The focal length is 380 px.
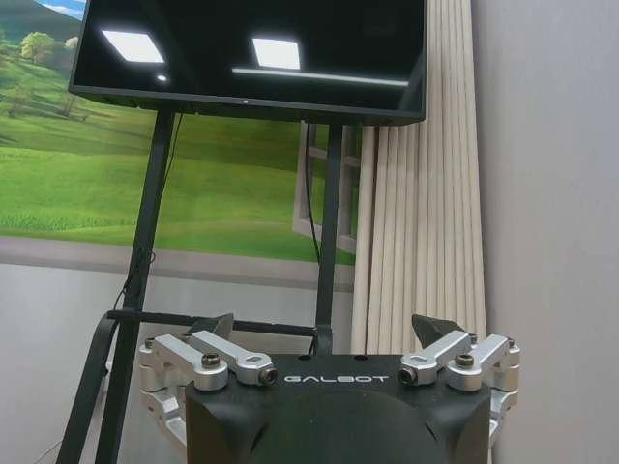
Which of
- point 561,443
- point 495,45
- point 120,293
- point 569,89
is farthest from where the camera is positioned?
point 495,45

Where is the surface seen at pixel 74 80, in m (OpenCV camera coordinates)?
(-0.612, -0.414, 1.004)

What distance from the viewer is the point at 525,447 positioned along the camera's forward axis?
0.868 metres

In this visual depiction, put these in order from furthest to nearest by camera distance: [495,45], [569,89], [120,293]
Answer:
[495,45]
[120,293]
[569,89]

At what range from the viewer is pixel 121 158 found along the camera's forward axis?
4.006ft

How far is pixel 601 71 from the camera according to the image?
759mm

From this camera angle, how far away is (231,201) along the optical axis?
1.208 m

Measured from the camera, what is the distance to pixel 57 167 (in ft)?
3.951

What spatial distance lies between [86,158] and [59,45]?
0.432m

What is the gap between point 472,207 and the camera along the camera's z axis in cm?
110.1

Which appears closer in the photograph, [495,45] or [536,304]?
[536,304]

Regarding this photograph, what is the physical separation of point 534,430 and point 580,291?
343mm

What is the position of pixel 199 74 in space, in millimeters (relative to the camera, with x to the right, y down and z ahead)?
(-282, -434, 1020)

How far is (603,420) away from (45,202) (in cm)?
150.6

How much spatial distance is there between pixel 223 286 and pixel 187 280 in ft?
0.373

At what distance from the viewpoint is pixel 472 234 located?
1.084m

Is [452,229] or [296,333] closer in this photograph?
[296,333]

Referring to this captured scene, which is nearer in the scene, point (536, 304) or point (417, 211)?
point (536, 304)

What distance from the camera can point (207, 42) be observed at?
103.7 cm

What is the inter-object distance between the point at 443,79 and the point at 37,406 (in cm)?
155.4

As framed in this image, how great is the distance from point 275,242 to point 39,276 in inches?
28.37

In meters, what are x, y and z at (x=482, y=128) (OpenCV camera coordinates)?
(0.571, -0.343, 1.204)

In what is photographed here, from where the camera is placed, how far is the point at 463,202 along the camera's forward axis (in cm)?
110.3
